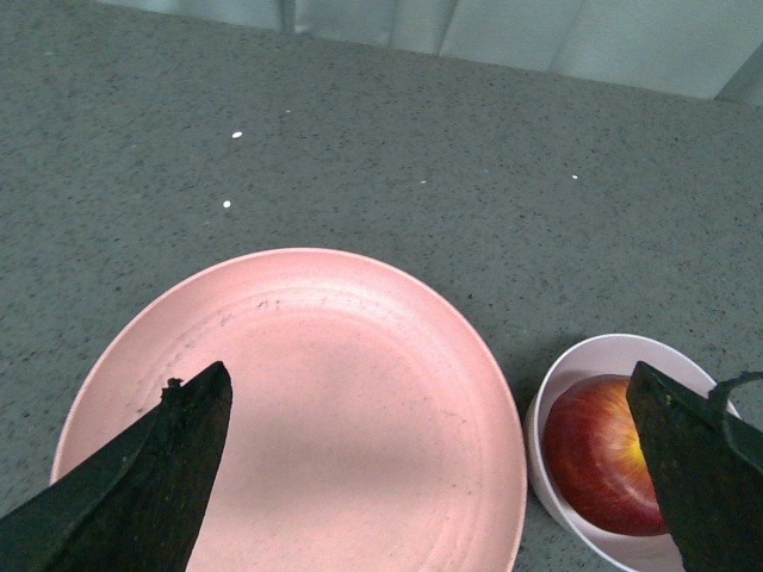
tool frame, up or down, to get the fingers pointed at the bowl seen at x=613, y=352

down

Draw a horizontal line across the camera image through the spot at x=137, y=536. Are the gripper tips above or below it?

above

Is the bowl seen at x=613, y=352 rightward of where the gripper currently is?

yes

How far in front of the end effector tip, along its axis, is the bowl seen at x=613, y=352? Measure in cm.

13.4 centimeters

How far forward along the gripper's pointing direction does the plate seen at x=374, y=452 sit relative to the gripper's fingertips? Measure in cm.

9.7 centimeters

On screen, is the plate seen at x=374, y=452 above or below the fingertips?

below

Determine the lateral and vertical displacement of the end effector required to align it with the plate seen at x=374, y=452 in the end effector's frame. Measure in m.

left 0.013 meters, down 0.132 meters

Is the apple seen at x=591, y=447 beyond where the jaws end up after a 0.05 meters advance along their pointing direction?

yes

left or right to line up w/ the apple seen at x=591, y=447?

right

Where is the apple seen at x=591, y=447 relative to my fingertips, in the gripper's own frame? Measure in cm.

right 8.6 centimeters, down 10.1 centimeters, forward 7.2 centimeters

